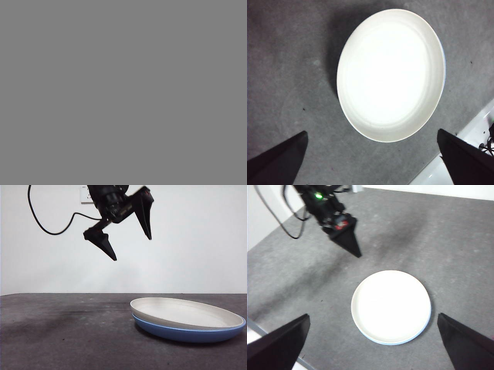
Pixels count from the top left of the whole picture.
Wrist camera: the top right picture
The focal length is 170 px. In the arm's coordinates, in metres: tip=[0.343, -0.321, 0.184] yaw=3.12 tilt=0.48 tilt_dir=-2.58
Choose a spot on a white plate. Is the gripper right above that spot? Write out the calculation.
White plate: at (392, 75)
Where the gripper would land: (333, 102)
Offset right in the picture: about 0.099 m
Offset up in the picture: about 0.041 m
Picture right, in the arm's axes = (cos(yaw), sin(yaw)) = (cos(3.12), sin(3.12)) = (-1.000, 0.022)
Picture up, in the arm's axes = (-sin(yaw), cos(yaw)) = (-0.022, -1.000)
Move = offset right * picture right + offset up * picture up = 0.099 * (-1.000, 0.022) + 0.041 * (-0.022, -1.000) = (-0.100, -0.039) m
New position = tip + move = (0.343, -0.321) + (-0.100, -0.039) = (0.243, -0.360) m
Distance to move = sqrt((-0.100)^2 + (-0.039)^2) = 0.107 m
Lined up (within 0.02 m)? 0.107 >= 0.02, so no
